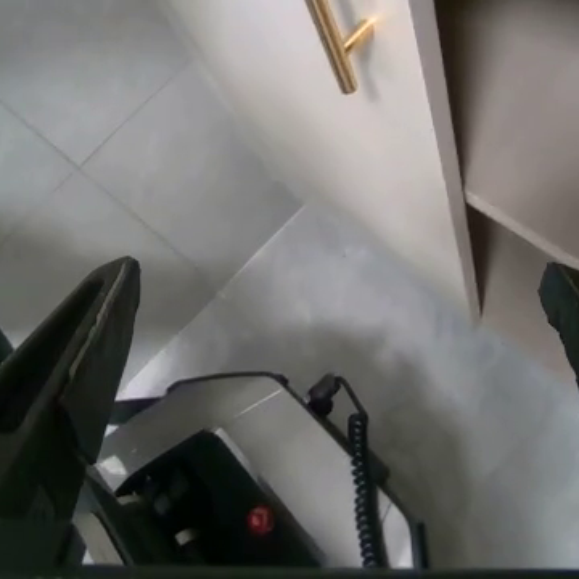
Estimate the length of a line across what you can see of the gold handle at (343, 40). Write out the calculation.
Real size ≈ 3.1 cm
Opposite edges: (325, 48), (372, 29)
Size in pixels = √((372 - 325)² + (48 - 29)²) = 51 px
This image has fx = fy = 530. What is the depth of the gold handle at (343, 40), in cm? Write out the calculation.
Depth = focal length × real size / size in pixels = 530 × 3.1 / 51 = 32.2 cm
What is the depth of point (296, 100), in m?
0.539
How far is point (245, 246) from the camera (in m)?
0.973
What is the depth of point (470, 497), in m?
0.707
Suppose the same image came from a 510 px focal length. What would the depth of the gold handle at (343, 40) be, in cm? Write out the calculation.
Depth = focal length × real size / size in pixels = 510 × 3.1 / 51 = 31.0 cm
